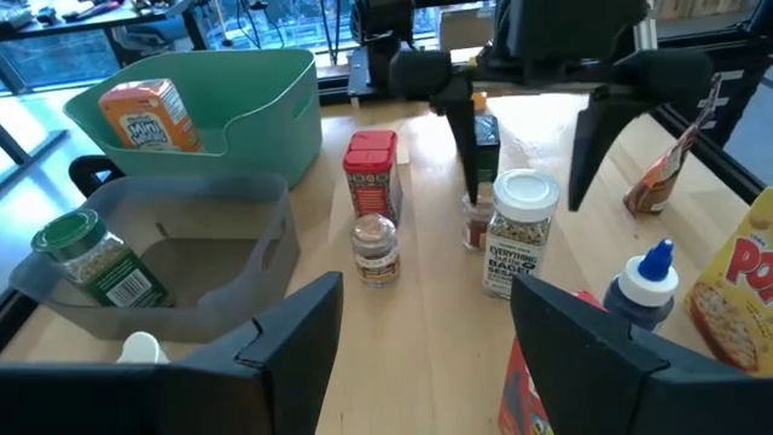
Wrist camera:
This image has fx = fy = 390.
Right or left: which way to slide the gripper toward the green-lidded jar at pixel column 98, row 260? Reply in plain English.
To reach the green-lidded jar at pixel column 98, row 260, the hand has to go left.
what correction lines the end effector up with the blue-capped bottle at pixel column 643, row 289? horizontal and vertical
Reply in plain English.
For the TCP to aim directly at the blue-capped bottle at pixel column 643, row 289, the required in-plane correction is 132mm right and 55mm down.
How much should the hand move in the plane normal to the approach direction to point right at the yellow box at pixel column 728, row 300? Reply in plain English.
In the end effector's frame, pointing the fingers straight at the yellow box at pixel column 728, row 300 calls for a shift of 218mm right and 84mm down.
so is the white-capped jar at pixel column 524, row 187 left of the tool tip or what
nope
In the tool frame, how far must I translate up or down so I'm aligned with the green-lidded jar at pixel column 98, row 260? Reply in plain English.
The TCP, moving up or down in the gripper frame to center on the green-lidded jar at pixel column 98, row 260, needs to go 74mm down.
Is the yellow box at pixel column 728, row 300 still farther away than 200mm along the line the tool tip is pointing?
nope
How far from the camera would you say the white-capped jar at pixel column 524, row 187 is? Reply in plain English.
The white-capped jar at pixel column 524, row 187 appears at a camera distance of 271mm.
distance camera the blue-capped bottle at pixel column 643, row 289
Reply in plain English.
In camera coordinates, the blue-capped bottle at pixel column 643, row 289 has a depth of 218mm.
